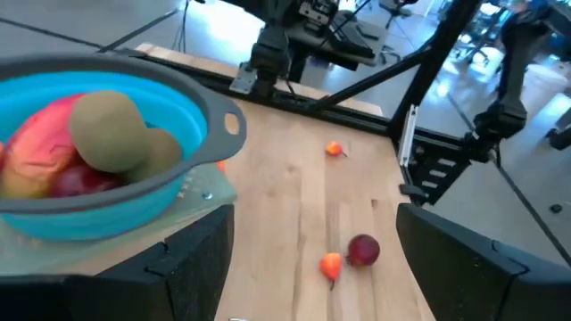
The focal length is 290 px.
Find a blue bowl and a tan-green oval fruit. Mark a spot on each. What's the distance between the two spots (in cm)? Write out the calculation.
Blue bowl: at (94, 217), depth ≈ 18.8 cm
Tan-green oval fruit: at (108, 127), depth ≈ 19.1 cm
Difference in the image plane ≈ 6.0 cm
Depth difference = 19.1 − 18.8 = 0.3 cm
Distance = √(difference in the image plane² + depth difference²) = √(6.0² + 0.3²) = 6.0 cm
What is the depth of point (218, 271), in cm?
8.8
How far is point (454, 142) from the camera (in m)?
0.81
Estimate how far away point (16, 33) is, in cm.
242.5
